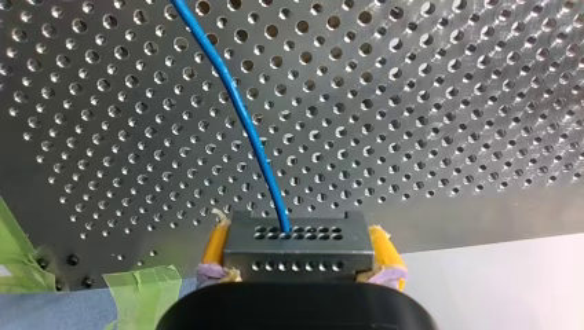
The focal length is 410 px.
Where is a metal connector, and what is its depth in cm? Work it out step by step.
Pixel: (296, 252)
Endpoints: (223, 246), (372, 246)
Apparent size = 372 - 223 = 149 px
Actual size ~ 4.0 cm
Depth = focal length * actual size / apparent size = 410 * 4.0 / 149 = 11.0 cm
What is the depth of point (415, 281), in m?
0.414
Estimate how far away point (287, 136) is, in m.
0.319
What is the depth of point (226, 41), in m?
0.273
